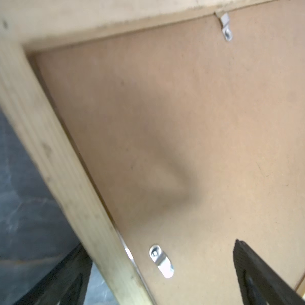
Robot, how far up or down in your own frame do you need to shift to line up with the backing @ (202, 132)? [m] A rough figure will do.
0.04 metres up

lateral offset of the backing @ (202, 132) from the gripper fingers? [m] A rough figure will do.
0.03 metres to the right

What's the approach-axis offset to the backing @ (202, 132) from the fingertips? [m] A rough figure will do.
0.05 metres

